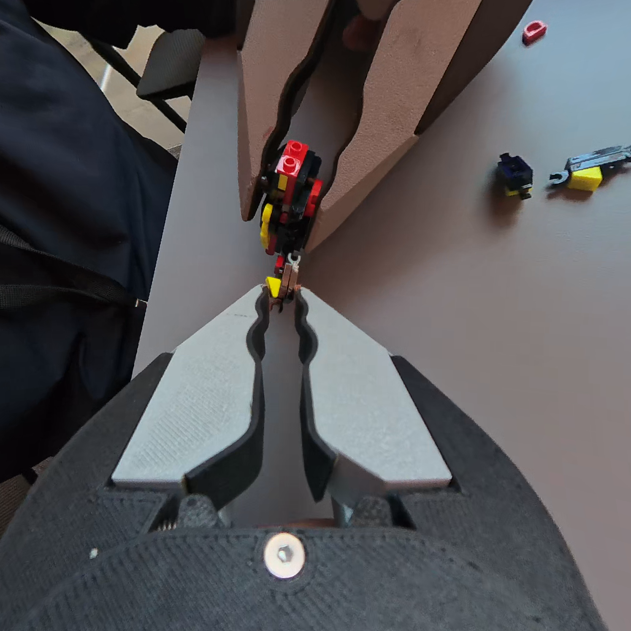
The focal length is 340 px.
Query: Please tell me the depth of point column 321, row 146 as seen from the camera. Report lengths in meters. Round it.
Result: It's roughly 0.21 m from the lens.
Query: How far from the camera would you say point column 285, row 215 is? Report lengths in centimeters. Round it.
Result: Close to 15 cm.
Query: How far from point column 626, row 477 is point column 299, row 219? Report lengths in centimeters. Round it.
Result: About 15 cm.
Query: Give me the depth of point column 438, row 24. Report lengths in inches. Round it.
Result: The depth is 5 in.
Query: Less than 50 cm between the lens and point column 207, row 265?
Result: yep
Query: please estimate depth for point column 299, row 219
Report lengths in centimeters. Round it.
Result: 14 cm from the camera.
